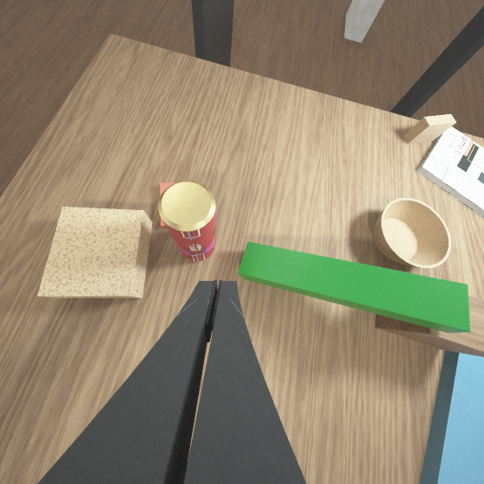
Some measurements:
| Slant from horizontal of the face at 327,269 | 22° |
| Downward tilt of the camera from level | 71° |
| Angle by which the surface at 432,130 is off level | 90° |
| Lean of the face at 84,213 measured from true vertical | 90° |
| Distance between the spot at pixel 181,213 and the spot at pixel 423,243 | 16 inches |
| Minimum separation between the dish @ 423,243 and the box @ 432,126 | 7 inches |
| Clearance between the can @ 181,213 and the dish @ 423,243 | 10 inches |
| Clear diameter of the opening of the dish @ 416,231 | 4 inches |
